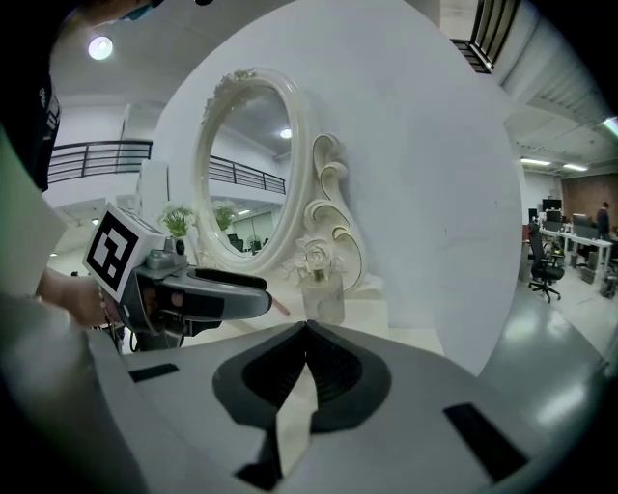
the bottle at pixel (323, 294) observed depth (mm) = 202
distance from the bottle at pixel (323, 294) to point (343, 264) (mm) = 93
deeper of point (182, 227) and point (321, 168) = point (182, 227)
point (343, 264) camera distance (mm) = 275
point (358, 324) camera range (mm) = 206
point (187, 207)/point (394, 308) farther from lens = point (187, 207)
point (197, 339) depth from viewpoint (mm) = 311
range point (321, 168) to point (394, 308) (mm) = 325
